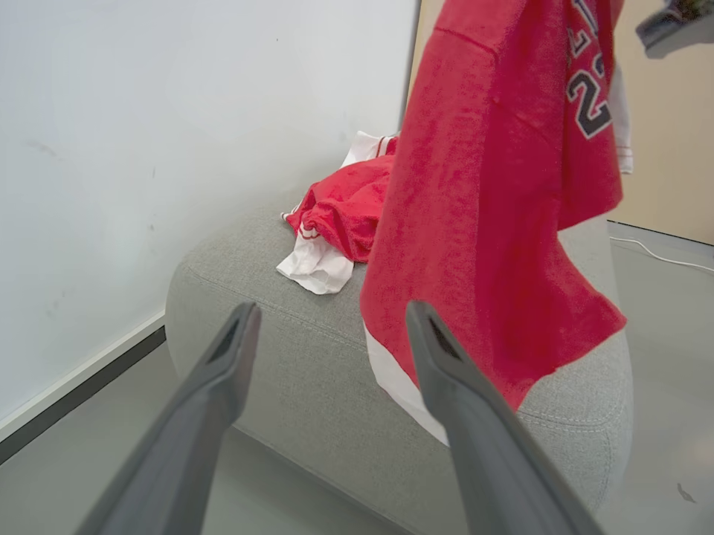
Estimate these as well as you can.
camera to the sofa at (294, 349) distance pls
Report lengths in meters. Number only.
0.381
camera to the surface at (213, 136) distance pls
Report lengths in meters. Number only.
0.725
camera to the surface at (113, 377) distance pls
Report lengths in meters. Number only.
0.652
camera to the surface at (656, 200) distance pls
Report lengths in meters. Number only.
1.381
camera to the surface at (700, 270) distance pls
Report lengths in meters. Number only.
1.222
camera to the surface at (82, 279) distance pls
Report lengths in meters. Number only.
0.554
